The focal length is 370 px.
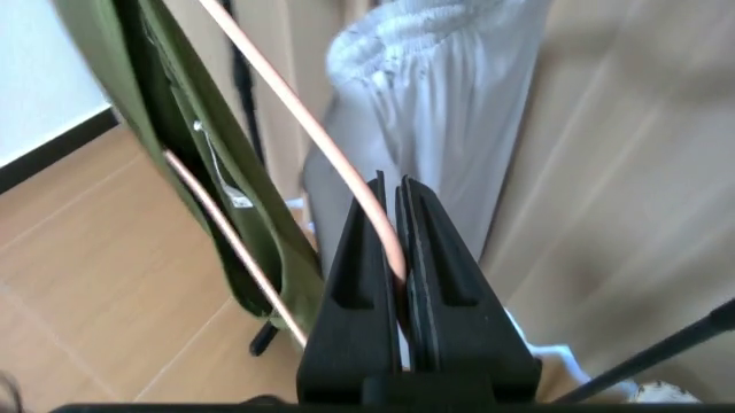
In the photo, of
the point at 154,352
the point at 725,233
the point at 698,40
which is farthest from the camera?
the point at 154,352

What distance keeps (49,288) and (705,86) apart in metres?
1.72

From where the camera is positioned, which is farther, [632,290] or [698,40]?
[632,290]

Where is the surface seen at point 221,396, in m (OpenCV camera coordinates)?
(-0.414, 0.547, 1.069)

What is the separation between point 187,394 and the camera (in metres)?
1.06

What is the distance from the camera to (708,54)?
41.6 cm

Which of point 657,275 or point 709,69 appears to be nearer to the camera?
point 709,69

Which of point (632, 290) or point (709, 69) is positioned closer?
point (709, 69)

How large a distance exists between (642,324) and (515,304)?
301 millimetres

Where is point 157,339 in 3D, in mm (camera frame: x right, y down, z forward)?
(-639, 408, 1145)

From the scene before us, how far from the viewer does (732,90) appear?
43.1 cm

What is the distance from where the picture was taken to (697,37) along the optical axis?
1.338 ft

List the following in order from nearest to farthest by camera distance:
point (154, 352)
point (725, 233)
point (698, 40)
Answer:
point (698, 40) < point (725, 233) < point (154, 352)

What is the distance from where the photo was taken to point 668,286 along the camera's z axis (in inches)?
27.29

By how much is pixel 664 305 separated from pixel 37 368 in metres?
1.63

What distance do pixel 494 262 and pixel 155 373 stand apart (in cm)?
101.6

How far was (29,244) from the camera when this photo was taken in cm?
133.1

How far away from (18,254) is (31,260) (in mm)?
64

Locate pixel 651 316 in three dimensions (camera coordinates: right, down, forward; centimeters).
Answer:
(60.7, 22.9, 77.4)

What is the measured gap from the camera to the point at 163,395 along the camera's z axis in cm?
105.8

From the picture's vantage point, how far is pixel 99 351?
111.5 cm

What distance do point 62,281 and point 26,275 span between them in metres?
0.13

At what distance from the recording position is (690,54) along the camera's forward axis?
1.385ft
